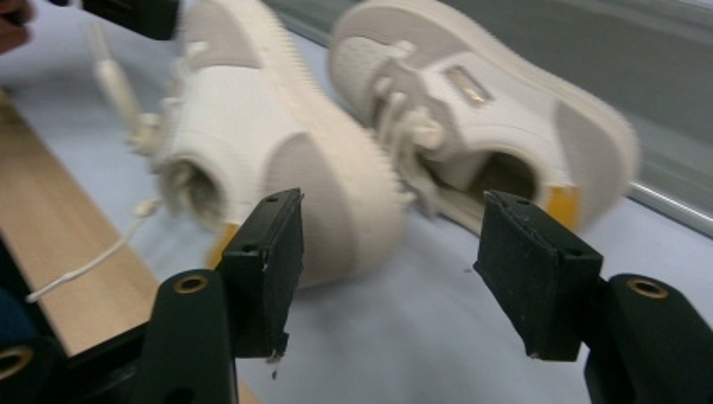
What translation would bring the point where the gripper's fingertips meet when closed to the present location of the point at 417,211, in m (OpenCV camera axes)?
(0.022, -0.002, 0.071)

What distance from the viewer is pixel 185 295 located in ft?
0.21

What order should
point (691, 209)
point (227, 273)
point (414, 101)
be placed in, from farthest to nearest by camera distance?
point (691, 209) > point (414, 101) > point (227, 273)

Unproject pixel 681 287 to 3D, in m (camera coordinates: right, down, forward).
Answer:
(0.143, 0.037, 0.159)

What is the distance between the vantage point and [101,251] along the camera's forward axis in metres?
0.17

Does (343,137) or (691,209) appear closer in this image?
(343,137)

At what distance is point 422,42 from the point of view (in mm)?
160

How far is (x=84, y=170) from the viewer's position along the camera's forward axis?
0.20 metres

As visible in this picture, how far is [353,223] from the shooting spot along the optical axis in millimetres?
121

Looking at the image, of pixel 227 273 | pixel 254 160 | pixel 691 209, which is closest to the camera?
pixel 227 273

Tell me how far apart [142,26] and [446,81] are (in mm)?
147

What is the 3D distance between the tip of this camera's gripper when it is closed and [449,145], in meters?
0.05

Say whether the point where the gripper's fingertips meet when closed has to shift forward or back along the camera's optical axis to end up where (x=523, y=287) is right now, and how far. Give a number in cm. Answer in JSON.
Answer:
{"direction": "back", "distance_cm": 3.3}

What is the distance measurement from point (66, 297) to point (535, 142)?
0.670 ft

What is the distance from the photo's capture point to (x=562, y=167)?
129 millimetres

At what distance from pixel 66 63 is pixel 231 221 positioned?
0.26 meters

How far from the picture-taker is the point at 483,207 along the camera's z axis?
18.2 cm

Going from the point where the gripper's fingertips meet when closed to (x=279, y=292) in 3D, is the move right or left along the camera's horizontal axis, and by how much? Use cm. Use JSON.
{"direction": "left", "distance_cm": 2.5}

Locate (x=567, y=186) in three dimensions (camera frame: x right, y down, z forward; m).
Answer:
(0.074, -0.005, 0.128)

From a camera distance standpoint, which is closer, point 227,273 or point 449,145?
point 227,273

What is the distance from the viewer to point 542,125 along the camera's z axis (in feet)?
0.44

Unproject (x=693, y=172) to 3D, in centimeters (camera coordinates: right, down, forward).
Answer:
(18.4, -1.6, 19.8)

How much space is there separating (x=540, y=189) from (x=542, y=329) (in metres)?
0.07

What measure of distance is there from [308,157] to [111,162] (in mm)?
145

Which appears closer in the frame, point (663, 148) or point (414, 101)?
point (414, 101)

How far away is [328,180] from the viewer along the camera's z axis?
12.0cm

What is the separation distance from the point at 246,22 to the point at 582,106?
5.55 inches
